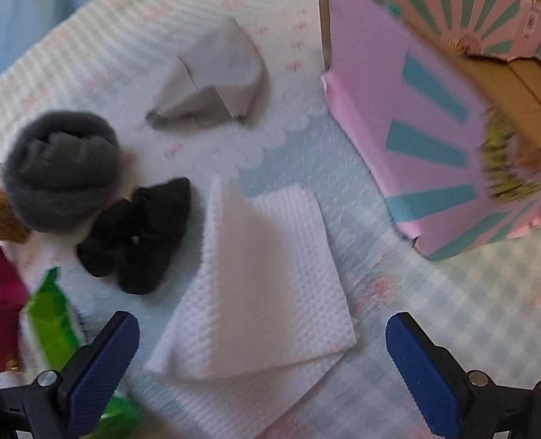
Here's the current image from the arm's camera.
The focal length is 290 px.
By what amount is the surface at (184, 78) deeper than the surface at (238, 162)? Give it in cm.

5 cm

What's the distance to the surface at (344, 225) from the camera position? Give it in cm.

16 cm

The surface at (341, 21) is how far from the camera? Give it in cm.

13 cm

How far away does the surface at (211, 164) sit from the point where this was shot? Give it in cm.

19 cm

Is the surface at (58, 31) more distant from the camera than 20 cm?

yes

